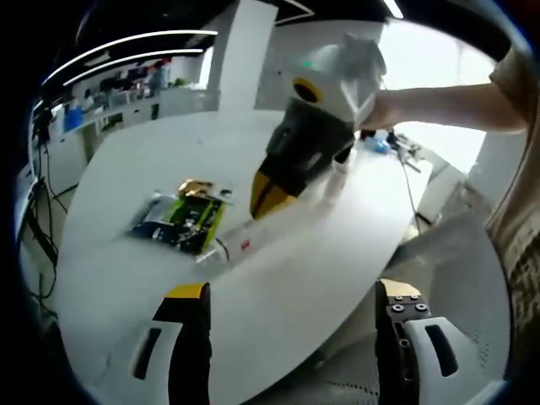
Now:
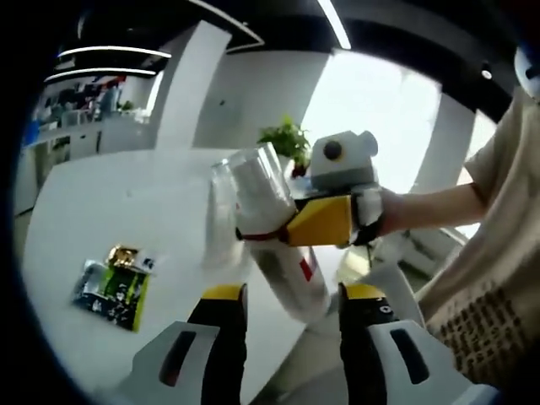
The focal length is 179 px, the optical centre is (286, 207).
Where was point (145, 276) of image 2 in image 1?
[221, 204]
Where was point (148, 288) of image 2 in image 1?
[222, 215]
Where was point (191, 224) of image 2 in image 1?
hidden
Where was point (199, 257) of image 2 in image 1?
hidden
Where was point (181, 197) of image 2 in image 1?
[255, 145]
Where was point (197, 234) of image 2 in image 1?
hidden
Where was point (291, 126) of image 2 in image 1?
hidden
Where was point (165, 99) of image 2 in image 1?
[220, 71]
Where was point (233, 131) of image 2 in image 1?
hidden
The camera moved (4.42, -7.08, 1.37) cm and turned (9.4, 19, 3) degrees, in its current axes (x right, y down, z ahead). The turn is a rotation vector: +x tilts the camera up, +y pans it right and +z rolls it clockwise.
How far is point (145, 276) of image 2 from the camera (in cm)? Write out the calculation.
Match in image 1: (221, 204)
Lens distortion: too large to triangulate
Depth by eye ≈ 22.4 cm
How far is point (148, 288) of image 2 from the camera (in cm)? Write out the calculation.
Match in image 1: (222, 215)
Lens distortion: too large to triangulate
Depth by eye ≈ 20.9 cm
